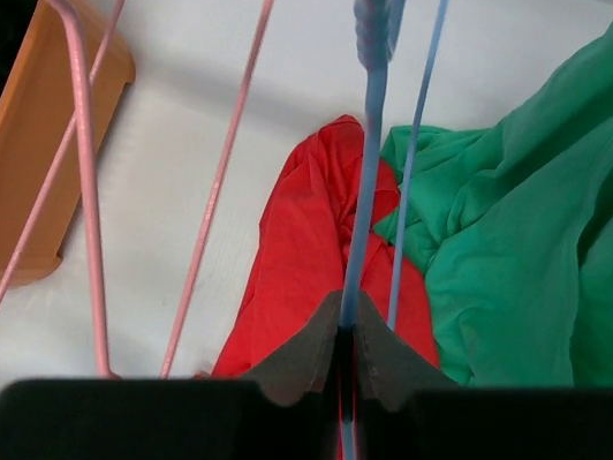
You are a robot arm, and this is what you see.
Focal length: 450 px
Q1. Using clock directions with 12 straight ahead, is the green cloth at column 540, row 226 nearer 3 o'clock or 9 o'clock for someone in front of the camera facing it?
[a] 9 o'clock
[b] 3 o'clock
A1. a

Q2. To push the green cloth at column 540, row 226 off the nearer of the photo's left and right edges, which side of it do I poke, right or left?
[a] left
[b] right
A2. a

